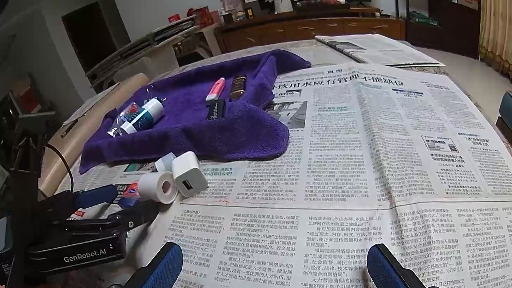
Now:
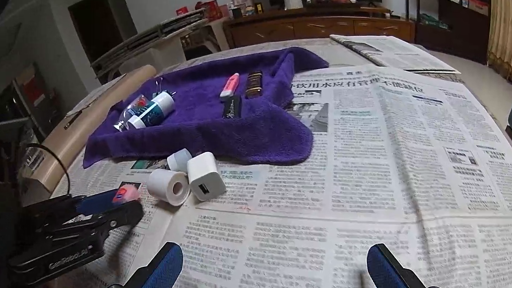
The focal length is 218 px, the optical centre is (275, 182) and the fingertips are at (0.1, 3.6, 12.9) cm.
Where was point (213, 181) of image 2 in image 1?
[196, 178]
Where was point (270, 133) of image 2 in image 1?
[248, 131]
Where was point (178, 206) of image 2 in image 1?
[169, 204]
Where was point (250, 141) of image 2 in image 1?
[230, 140]
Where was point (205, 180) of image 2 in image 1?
[187, 177]
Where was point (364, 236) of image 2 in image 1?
[336, 223]
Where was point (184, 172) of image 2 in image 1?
[170, 171]
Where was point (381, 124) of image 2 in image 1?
[357, 117]
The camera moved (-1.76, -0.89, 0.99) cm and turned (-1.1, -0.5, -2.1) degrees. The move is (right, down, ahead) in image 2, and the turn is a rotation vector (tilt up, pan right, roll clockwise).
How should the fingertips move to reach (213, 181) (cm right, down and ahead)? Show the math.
In image 1: (196, 178)
Lens distortion: too large to triangulate
Depth ≈ 16.6 cm
Right of the camera = (x − centre x) × depth / focal length = (213 − 275) × 16.6 / 218 = -4.7 cm
Down from the camera = (y − centre y) × depth / focal length = (181 − 182) × 16.6 / 218 = -0.1 cm
Offset = (right, down, depth) − fingertips = (-4.7, -0.1, 16.6) − (0.1, 3.6, 12.9) = (-4.8, -3.7, 3.7) cm
Between the fingers? no
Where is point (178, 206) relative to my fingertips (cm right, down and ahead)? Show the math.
In image 1: (169, 204)
Lens distortion: too large to triangulate
Depth ≈ 17.8 cm
Right of the camera ≈ -8.5 cm
Down from the camera ≈ 2.1 cm
Offset = (right, down, depth) − fingertips = (-8.5, 2.1, 17.8) − (0.1, 3.6, 12.9) = (-8.6, -1.5, 4.9) cm
Between the fingers? no
